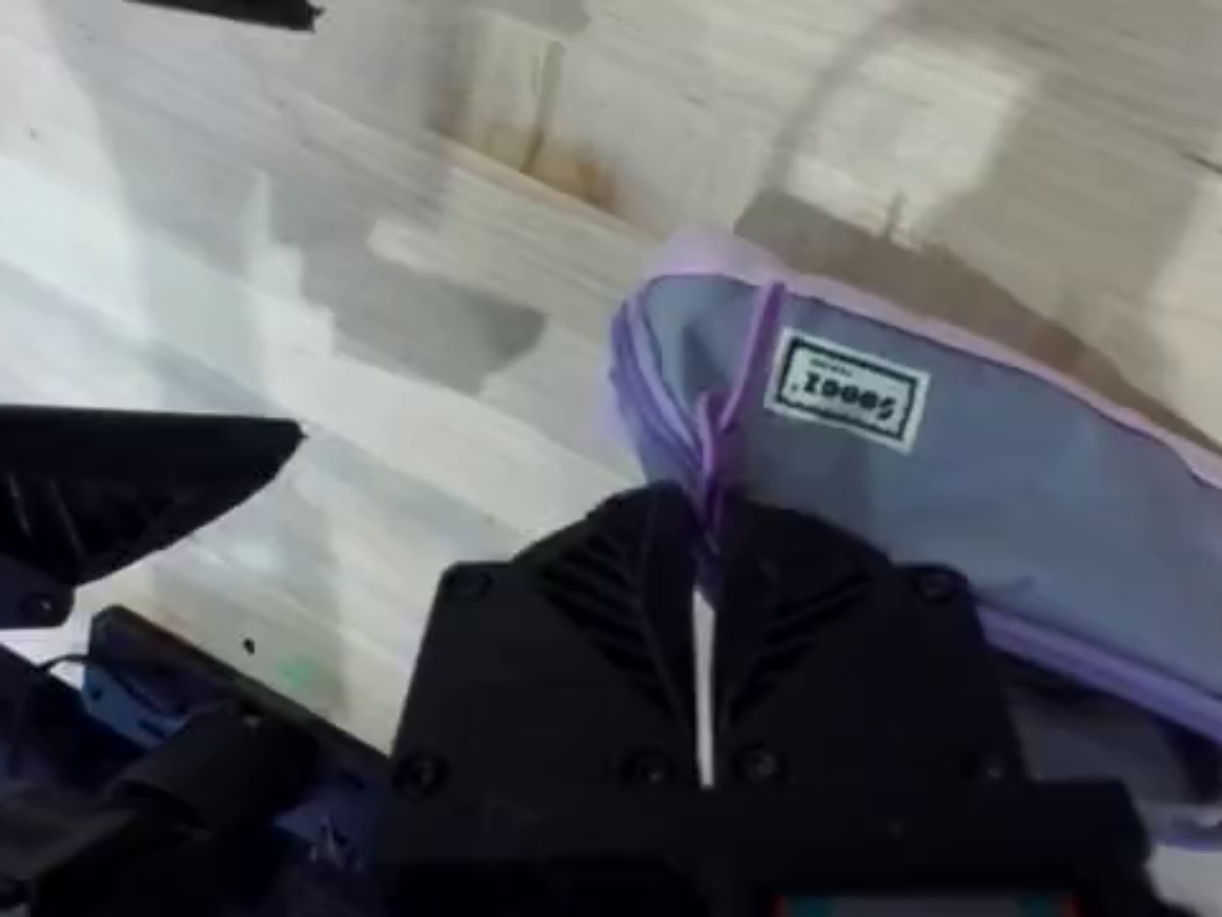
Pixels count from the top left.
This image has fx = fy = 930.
To fit around the small white label at pixel x=838, y=385, the fingers should spread 18 mm.
The camera is separated from the small white label at pixel x=838, y=385 by 217 mm.
The true length of the small white label at pixel x=838, y=385, not its pixel size, is 36 mm.
